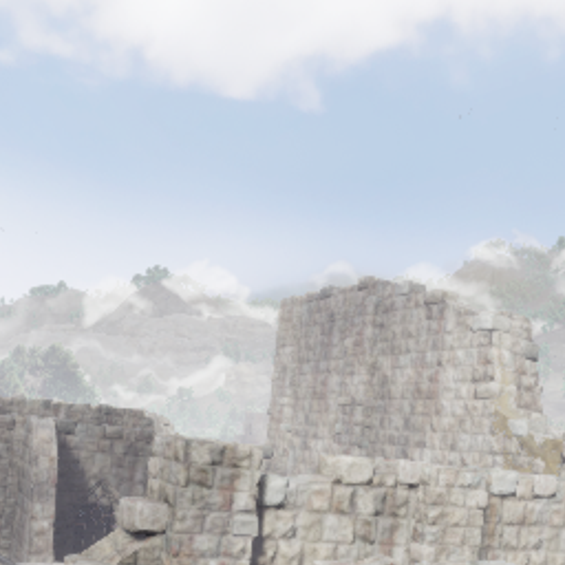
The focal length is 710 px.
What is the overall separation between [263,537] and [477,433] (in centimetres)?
994

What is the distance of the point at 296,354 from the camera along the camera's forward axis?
2758 centimetres

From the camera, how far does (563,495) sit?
13.9 meters

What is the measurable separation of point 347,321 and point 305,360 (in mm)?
2839

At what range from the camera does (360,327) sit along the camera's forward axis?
77.8 ft

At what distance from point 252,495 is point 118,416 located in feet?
62.7

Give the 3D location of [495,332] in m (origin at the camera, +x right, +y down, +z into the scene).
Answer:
(5.69, 1.53, 19.35)

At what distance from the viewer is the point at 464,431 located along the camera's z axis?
1915 centimetres

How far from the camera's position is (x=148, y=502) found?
966 centimetres

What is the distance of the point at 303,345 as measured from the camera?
27.4 m

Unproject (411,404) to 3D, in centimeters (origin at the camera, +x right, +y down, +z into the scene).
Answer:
(388, 388, 2125)

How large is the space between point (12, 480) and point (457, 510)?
602 inches

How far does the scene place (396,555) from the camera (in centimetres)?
1165

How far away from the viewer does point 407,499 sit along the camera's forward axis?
1194cm

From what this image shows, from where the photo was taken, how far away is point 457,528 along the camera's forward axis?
39.3ft

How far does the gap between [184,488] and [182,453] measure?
501 mm

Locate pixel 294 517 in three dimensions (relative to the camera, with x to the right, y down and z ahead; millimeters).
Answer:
(187, 3804, 10777)
